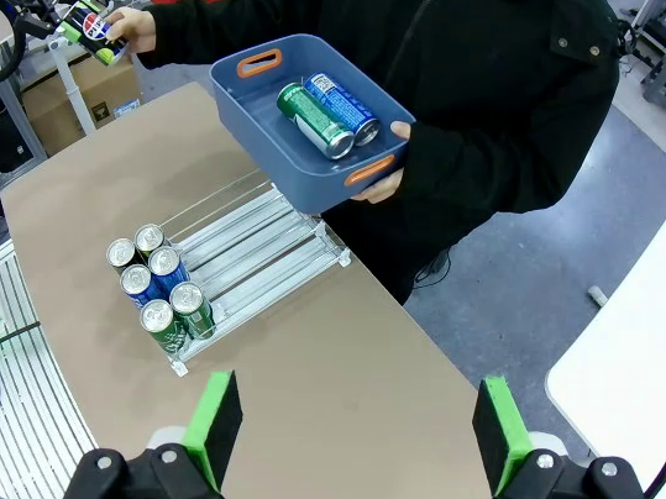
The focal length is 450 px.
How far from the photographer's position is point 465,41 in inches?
21.75

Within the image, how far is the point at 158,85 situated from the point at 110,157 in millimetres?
1623

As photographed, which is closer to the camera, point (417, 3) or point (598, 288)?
point (417, 3)

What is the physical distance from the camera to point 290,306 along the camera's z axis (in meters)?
0.794

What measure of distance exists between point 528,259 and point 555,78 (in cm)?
155.2

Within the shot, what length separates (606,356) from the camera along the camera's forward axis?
78.3 cm

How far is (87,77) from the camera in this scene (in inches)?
72.41

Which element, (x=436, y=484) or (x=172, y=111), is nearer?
(x=436, y=484)

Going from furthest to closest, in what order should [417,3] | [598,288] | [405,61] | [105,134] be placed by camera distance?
[598,288] > [105,134] > [405,61] > [417,3]

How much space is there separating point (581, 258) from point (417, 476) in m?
1.740

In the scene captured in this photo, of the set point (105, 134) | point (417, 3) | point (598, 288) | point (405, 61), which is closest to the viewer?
point (417, 3)

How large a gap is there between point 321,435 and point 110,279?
1.637 ft

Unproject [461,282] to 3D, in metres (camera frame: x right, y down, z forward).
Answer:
(0.554, 0.140, 1.857)

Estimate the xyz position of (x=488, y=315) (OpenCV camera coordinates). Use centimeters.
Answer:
(66.0, 27.9, 179.1)

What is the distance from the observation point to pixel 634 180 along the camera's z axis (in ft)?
7.489

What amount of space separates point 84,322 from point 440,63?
76.4 cm

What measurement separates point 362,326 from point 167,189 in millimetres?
506

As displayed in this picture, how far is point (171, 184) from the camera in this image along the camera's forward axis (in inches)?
36.09

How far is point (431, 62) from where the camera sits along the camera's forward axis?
593mm

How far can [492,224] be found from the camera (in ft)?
6.625

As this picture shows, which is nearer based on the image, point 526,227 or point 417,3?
point 417,3

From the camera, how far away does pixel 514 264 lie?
191.7 cm

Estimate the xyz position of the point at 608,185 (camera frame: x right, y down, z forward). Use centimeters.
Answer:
(160.5, -38.5, 222.9)
